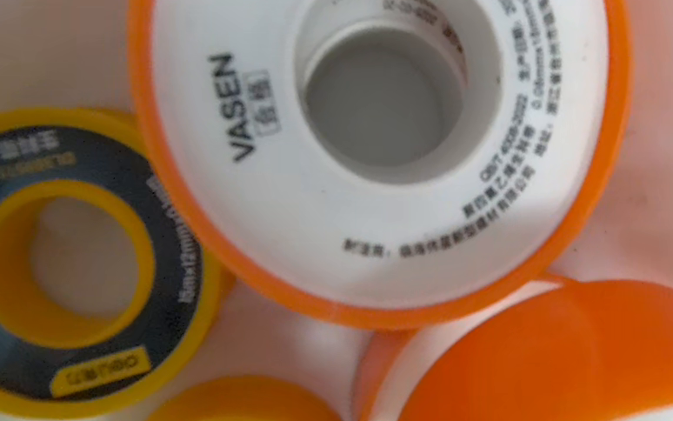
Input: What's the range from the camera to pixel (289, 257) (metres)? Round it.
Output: I'd say 0.09 metres.
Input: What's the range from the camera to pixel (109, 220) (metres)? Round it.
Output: I'd say 0.13 metres.
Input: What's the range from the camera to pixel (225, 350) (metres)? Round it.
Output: I'd say 0.14 metres.
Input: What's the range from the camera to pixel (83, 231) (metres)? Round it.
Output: I'd say 0.13 metres.
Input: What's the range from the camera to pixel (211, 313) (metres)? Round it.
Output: I'd say 0.12 metres.
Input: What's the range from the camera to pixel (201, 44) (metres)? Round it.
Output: I'd say 0.08 metres.
